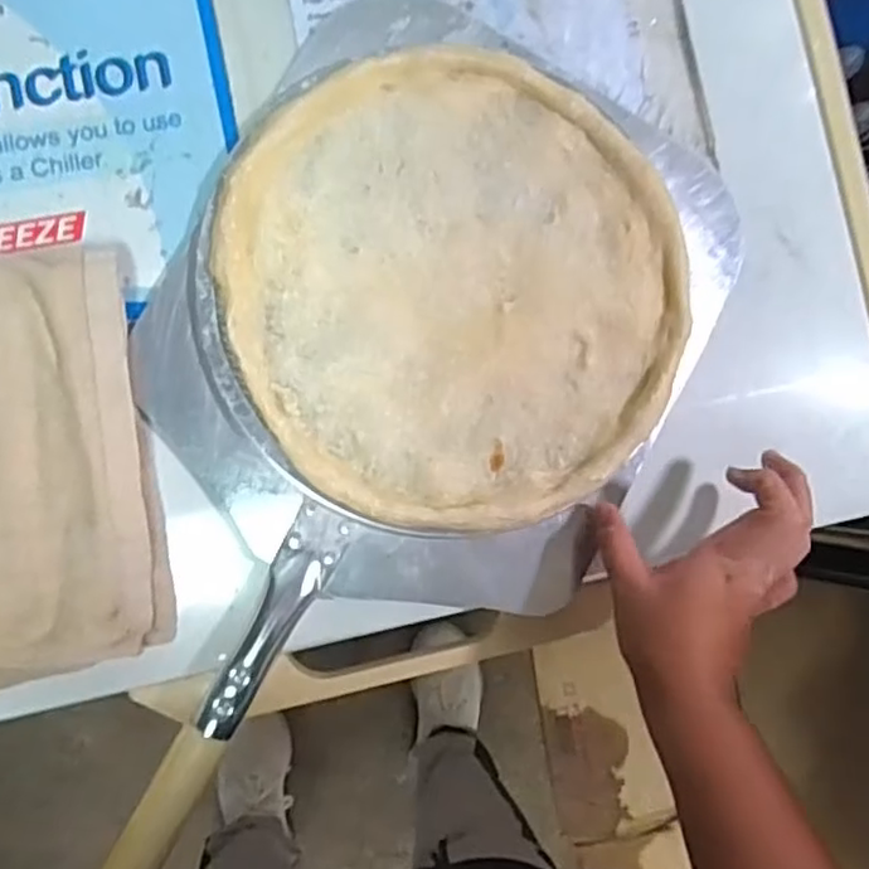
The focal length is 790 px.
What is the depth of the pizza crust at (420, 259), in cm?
46.9
